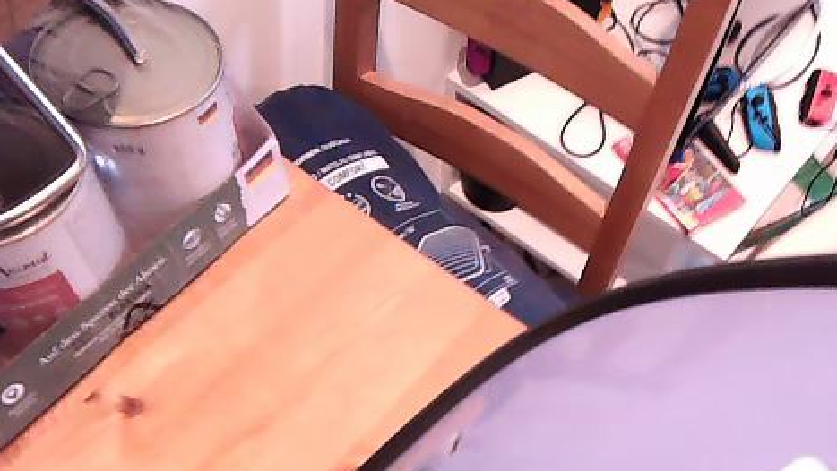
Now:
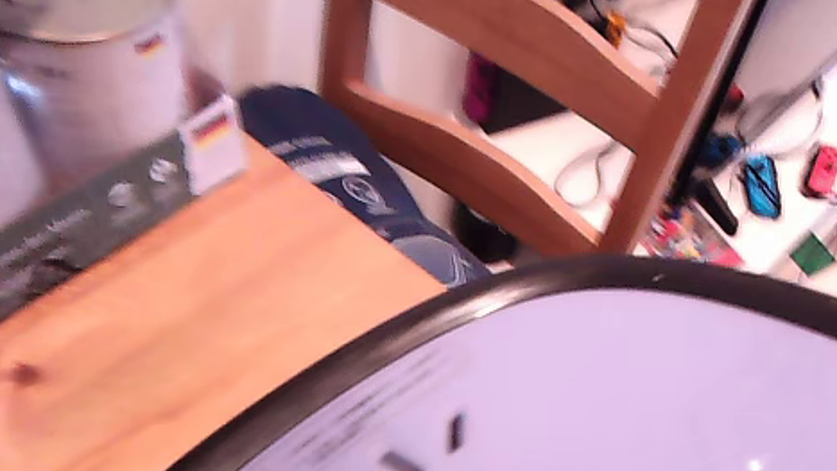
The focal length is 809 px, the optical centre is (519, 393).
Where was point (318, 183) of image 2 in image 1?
[347, 188]
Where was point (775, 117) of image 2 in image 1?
[773, 45]
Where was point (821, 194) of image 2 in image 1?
[820, 122]
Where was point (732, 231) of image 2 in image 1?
[734, 169]
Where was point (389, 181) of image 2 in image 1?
[407, 168]
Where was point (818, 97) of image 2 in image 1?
[816, 19]
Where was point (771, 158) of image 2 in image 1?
[770, 90]
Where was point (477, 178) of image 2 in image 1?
[490, 157]
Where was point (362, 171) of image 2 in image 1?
[384, 165]
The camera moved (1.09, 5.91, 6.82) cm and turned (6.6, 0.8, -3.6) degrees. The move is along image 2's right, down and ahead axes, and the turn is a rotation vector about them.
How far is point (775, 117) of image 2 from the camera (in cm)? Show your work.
In image 1: (773, 45)
Lens distortion: small
With the camera's turn undone = (773, 45) rotated by (-6.6, -0.8, 3.6) degrees = (768, 167)
Shift in y = 167 - 117 = 50 px
Pixels from centre = 167 - 393 = -226 px
Depth = (focal length × move down - pixels from centre × move ahead) / shift = (809 × 5.91 - (-226) × 6.82) / 50 = (4781.19 - (-1541.32)) / 50 = 6322.51 / 50 = 126.5 cm
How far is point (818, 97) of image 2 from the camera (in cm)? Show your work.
In image 1: (816, 19)
Lens distortion: small
With the camera's turn undone = (816, 19) rotated by (-6.6, -0.8, 3.6) degrees = (810, 146)
Shift in y = 146 - 97 = 49 px
Pixels from centre = 146 - 393 = -247 px
Depth = (focal length × move down - pixels from centre × move ahead) / shift = (809 × 5.91 - (-247) × 6.82) / 49 = (4781.19 - (-1684.54)) / 49 = 6465.73 / 49 = 132.0 cm
